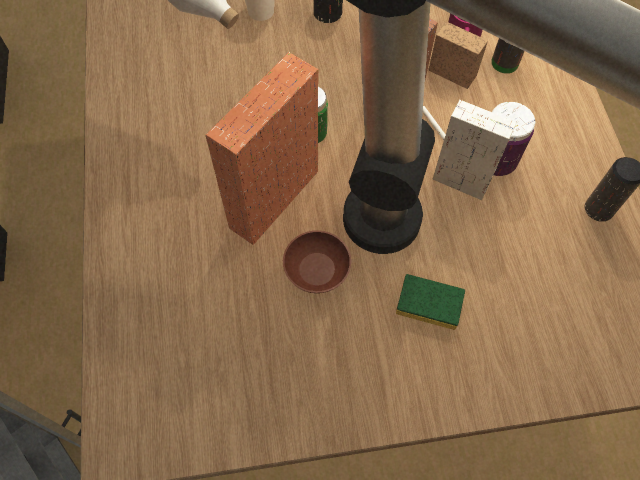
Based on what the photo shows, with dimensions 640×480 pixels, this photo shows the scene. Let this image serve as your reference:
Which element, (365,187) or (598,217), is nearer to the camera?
(365,187)

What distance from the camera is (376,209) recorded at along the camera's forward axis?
42.06 inches

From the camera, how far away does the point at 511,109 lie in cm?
113.4

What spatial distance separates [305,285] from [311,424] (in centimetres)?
22.9

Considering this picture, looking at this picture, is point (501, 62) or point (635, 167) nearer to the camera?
point (635, 167)

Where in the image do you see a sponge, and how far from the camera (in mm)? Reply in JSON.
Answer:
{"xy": [430, 301], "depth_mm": 1078}

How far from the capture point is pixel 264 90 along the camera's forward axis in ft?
3.120

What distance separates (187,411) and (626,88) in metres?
0.756

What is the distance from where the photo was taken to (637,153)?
7.484ft

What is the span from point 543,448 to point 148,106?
1390 millimetres

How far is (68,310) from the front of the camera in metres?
2.010

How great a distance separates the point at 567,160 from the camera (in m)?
1.235

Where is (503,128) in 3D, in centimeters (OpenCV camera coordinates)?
(28.9, -17.6, 103.3)

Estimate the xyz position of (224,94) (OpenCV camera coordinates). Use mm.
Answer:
(-189, -288, 1302)

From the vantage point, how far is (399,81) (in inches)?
31.27

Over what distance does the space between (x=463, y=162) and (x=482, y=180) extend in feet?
0.163

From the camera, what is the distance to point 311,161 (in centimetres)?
116.1

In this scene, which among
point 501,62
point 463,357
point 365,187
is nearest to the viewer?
point 365,187
